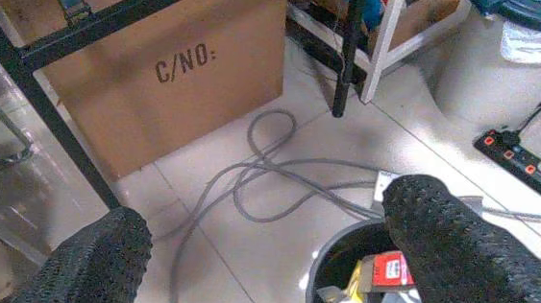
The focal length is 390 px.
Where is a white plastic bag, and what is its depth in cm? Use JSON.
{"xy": [520, 45], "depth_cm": 70.1}
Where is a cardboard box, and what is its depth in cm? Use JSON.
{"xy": [172, 77], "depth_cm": 76.4}
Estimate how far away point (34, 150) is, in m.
0.969
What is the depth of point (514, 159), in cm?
84.4
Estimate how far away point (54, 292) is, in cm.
6.5
